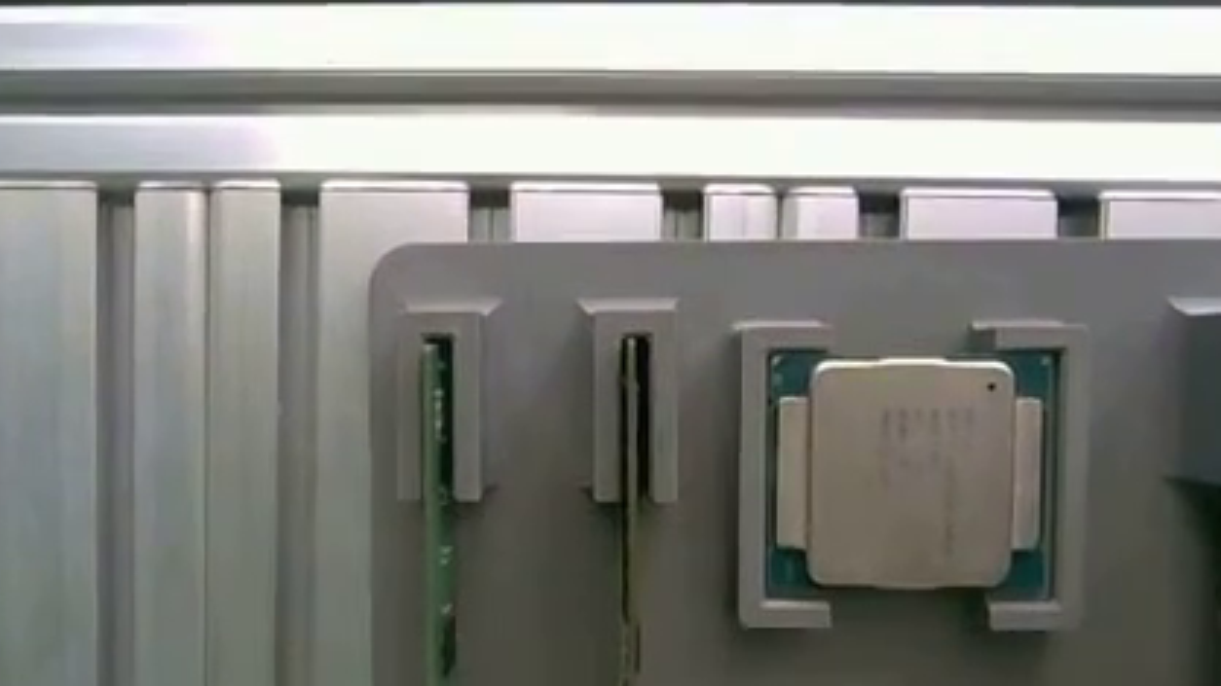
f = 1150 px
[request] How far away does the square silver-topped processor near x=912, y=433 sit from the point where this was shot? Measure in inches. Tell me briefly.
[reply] About 8.5 inches.
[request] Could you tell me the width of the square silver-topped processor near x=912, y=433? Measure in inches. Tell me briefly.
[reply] Maybe 1.5 inches.
